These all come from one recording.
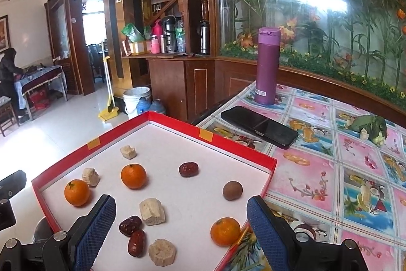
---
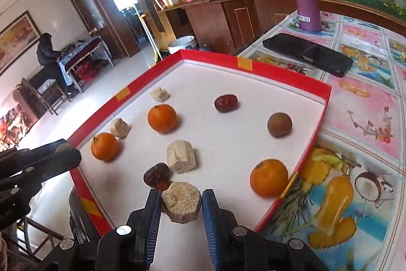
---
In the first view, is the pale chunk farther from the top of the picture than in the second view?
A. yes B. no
A
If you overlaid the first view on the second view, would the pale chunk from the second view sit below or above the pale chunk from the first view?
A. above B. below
A
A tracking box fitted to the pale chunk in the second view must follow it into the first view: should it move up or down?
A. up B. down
B
